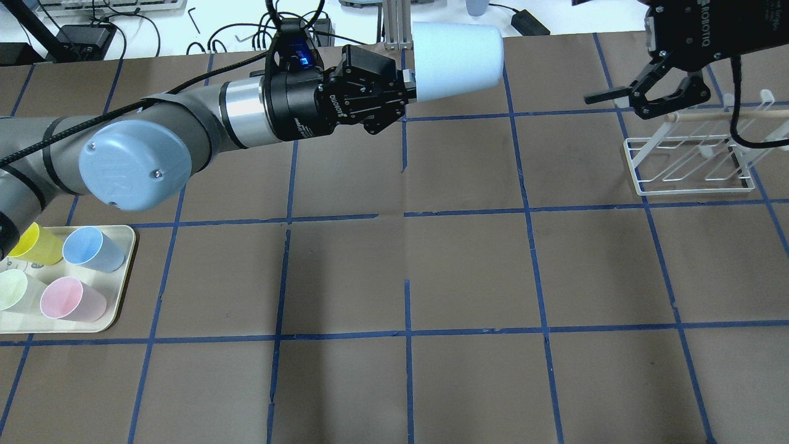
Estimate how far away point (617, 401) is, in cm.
72.2
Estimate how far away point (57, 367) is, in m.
0.797
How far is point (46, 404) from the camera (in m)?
0.769
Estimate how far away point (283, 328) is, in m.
0.800
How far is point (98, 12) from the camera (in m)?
1.275
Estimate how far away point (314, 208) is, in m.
0.905
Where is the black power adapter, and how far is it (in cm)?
(526, 24), 115.4 cm
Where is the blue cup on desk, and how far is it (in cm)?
(474, 7), 118.7 cm
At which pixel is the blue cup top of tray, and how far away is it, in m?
(85, 245), 0.846 m
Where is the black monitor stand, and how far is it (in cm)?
(11, 53), 117.0 cm
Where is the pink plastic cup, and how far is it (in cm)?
(62, 297), 80.4 cm
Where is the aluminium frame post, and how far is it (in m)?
(397, 23), 0.996 m
